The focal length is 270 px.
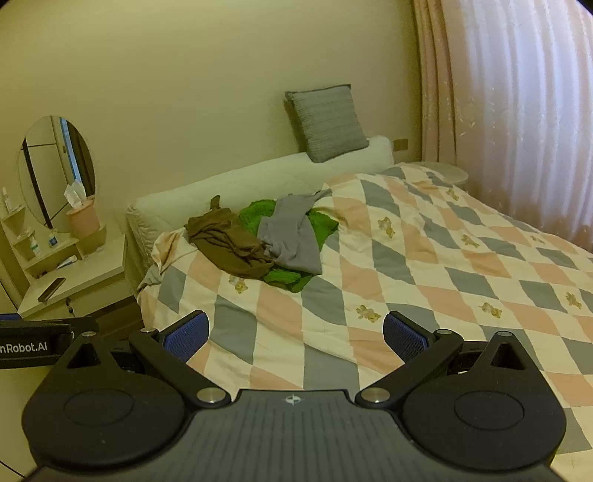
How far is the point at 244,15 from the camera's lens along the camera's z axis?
969mm

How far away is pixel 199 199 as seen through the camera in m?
1.081

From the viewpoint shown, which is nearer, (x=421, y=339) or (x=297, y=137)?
(x=421, y=339)

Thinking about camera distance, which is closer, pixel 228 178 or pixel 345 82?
pixel 228 178

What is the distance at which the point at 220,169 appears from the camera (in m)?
1.245

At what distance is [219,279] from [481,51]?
187.4cm

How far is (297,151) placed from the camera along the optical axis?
1.427m

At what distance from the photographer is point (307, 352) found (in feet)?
1.970

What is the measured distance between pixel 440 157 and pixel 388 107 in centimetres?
55.9

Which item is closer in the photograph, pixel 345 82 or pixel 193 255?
pixel 193 255

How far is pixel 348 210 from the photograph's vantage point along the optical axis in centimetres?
94.4

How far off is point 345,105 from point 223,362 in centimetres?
134.1

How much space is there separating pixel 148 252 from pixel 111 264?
0.710 feet

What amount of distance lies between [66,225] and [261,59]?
3.987 feet

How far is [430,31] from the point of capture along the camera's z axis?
130.0cm

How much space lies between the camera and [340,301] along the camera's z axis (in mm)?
735

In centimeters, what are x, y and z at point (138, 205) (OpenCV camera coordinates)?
(-65.1, -15.8, 102.3)

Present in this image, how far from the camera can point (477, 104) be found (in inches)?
51.11

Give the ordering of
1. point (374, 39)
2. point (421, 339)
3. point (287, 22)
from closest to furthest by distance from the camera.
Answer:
point (421, 339)
point (287, 22)
point (374, 39)

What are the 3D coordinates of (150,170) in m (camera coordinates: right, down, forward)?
(-0.631, -0.320, 1.074)

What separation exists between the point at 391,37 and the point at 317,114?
3.121 feet

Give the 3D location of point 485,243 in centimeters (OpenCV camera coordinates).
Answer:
(70.3, 0.0, 83.1)

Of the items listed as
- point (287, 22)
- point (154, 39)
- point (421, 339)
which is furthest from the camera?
point (287, 22)
